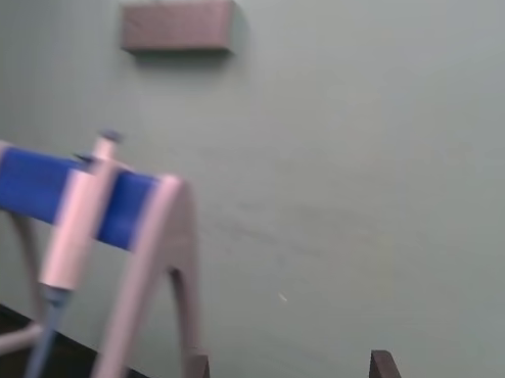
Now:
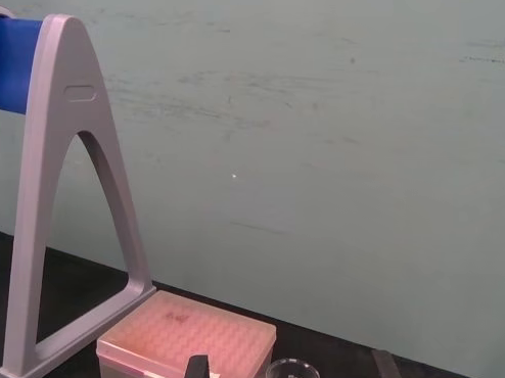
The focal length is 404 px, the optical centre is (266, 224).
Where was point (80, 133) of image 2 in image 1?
[170, 268]
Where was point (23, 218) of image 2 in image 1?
[114, 342]
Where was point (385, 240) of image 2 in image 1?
[433, 376]
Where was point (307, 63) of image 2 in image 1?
[359, 201]
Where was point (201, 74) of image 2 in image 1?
[262, 202]
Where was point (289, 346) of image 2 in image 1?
out of view
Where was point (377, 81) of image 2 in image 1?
[425, 222]
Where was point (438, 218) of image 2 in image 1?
[488, 359]
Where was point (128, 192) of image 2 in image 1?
[199, 319]
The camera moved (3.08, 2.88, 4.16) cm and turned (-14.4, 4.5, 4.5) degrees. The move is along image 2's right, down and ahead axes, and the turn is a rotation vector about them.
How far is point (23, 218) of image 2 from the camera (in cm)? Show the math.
Same point in image 1: (114, 342)
Lens distortion: small
Without the rotation = (114, 342) rotated by (14.4, -4.5, -4.5) degrees = (90, 252)
Disparity in x = 90 - 23 = 67 px
Pixels from centre = 90 - 266 = -176 px
Depth = (focal length * move right - pixels from centre * move ahead) / disparity = (404 * 3.08 - (-176) * 4.16) / 67 = (1244.32 - (-732.16)) / 67 = 1976.48 / 67 = 29.5 cm
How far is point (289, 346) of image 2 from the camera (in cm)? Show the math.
Same point in image 1: out of view, so can't triangulate
Depth by eye ~ 38.5 cm
